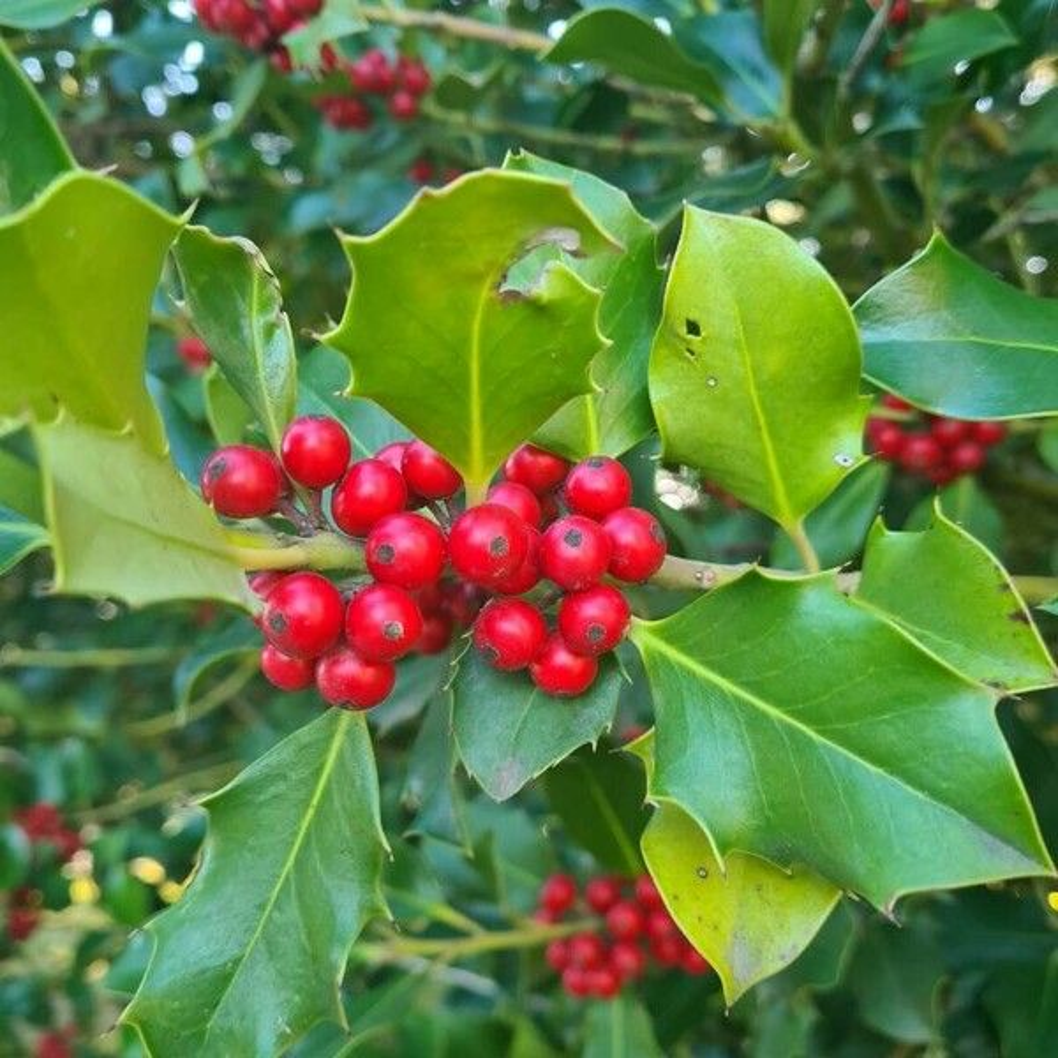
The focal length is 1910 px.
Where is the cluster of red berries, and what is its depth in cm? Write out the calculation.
Position in the image: (431, 554)
Opposite edges: (205, 498), (649, 575)
Size in pixels = √((649 − 205)² + (575 − 498)²) = 451 px
Physical size ≈ 4.9 cm
Distance from the camera = focal length × physical size ÷ size in pixels = 1910 × 4.9 ÷ 451 = 20.8 cm
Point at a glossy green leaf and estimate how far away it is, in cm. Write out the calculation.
Position in the image: (831, 741)
Opposite edges: (633, 628), (1050, 871)
Size in pixels = √((1050 − 633)² + (871 − 628)²) = 483 px
Physical size ≈ 5.1 cm
Distance from the camera = focal length × physical size ÷ size in pixels = 1910 × 5.1 ÷ 483 = 20.2 cm
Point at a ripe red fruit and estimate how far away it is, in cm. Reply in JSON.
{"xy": [242, 482], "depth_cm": 20.5}
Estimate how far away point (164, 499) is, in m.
0.18
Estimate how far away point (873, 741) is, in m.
0.20
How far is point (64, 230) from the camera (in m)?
0.17
